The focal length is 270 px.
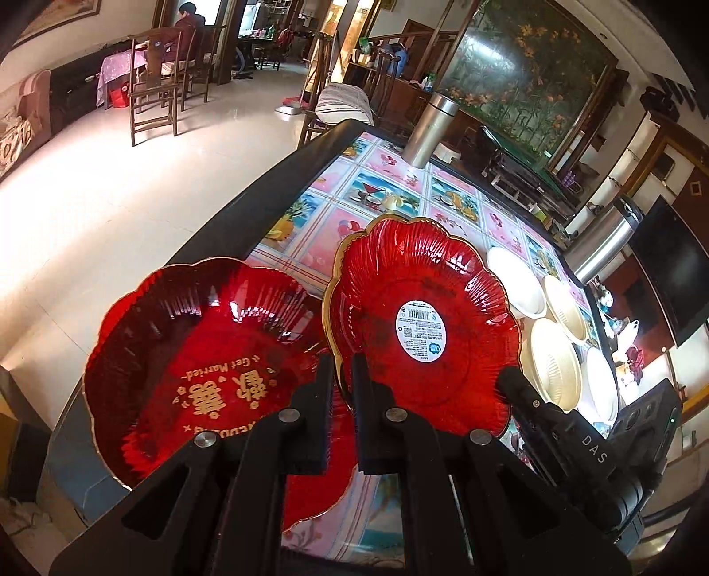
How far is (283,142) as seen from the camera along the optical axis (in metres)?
2.005

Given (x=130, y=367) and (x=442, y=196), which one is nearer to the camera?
(x=130, y=367)

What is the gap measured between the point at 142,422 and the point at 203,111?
2977 mm

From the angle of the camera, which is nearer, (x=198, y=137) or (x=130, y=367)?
(x=130, y=367)

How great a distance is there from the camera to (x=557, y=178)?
2.512 metres

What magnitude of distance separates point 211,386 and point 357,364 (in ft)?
0.444

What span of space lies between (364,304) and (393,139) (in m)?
0.630

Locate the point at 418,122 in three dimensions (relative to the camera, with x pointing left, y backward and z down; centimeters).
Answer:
(-17.3, -50.6, -37.1)

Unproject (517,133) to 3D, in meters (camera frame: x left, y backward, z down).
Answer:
(-2.157, -2.411, -1.915)

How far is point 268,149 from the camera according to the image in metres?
1.865

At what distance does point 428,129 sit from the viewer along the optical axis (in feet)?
1.636

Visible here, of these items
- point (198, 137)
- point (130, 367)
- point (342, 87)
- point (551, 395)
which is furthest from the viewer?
point (198, 137)

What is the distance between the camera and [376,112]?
1.692m

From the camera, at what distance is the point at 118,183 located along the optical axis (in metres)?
1.216

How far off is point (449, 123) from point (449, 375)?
0.553m

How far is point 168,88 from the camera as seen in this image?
1.366 m

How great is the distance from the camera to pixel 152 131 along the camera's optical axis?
1.651m
